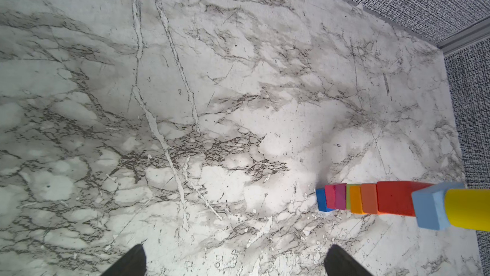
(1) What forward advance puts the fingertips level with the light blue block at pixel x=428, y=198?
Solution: Approx. 5.9 centimetres
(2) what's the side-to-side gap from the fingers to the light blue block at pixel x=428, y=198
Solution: Right: 16.3 centimetres
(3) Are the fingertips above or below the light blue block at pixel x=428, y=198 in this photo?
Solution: Below
